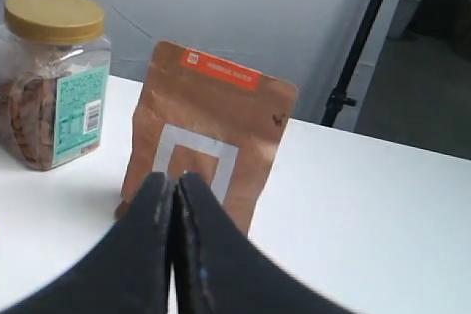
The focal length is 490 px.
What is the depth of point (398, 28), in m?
3.554
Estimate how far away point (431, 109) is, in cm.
272.4
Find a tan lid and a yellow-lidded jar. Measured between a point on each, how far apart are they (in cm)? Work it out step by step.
Tan lid: pixel (42, 16), depth ≈ 46.7 cm
Yellow-lidded jar: pixel (51, 45), depth ≈ 46.5 cm
Difference across the image ≈ 2.9 cm
Depth difference = 46.7 - 46.5 = 0.2 cm
Straight-line distance = sqrt(difference across the image^2 + depth difference^2) = sqrt(2.9^2 + 0.2^2) = 2.9 cm
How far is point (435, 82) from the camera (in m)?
3.065
